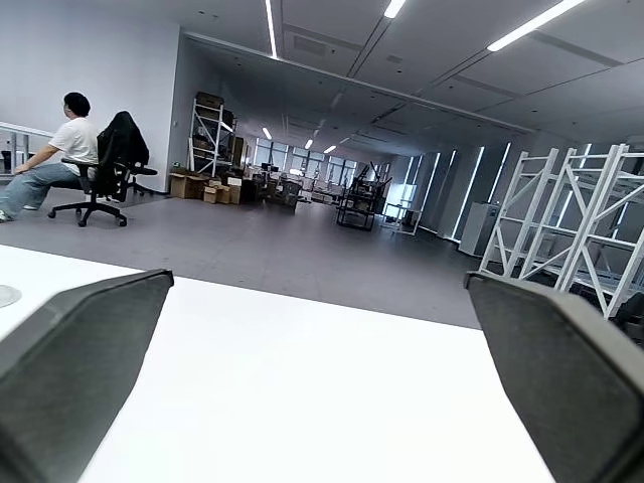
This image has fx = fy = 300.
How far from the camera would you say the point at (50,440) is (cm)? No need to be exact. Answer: The point at (50,440) sits about 5 centimeters away.
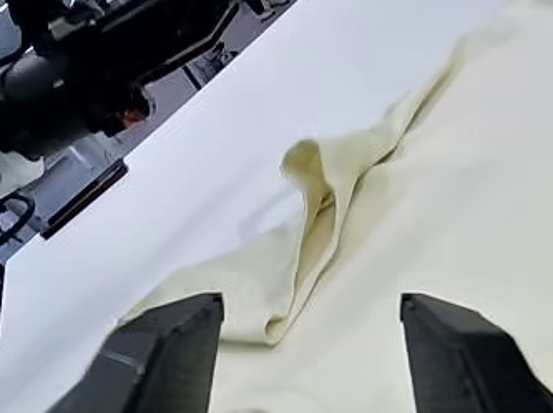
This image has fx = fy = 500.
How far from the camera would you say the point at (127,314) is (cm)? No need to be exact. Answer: The point at (127,314) sits about 36 centimeters away.
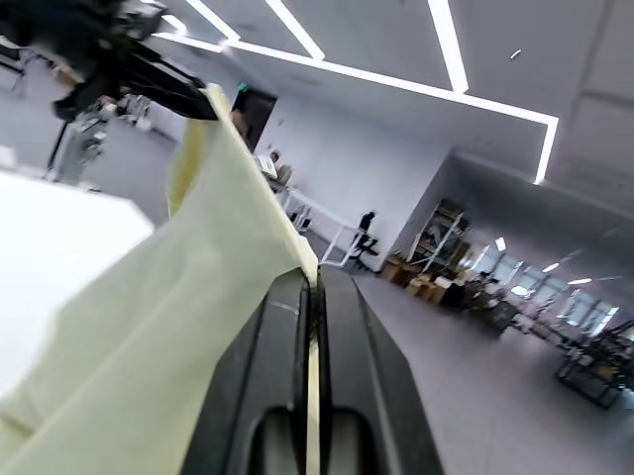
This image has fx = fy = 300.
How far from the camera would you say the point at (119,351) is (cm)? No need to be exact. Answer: The point at (119,351) sits about 14 centimeters away.
